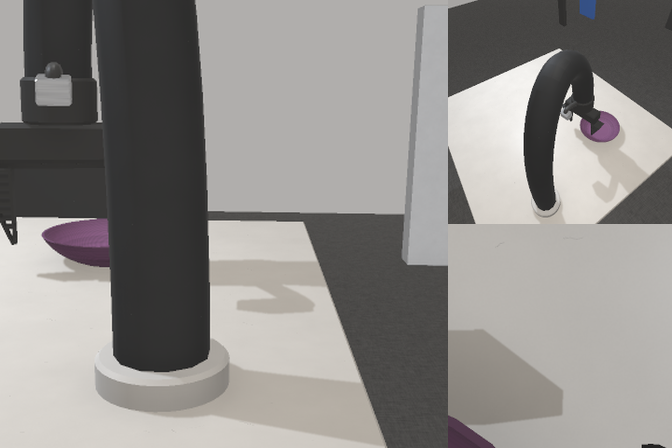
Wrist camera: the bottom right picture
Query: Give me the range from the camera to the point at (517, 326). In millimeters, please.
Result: Somewhere near 182 mm.
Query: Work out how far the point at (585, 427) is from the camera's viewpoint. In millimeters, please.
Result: The point at (585, 427) sits about 196 mm away.
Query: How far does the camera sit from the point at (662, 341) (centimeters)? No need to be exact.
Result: 19 cm or so.
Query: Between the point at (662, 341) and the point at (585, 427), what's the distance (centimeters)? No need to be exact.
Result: Around 4 cm.
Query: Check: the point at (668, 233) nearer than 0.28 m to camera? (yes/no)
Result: Yes.
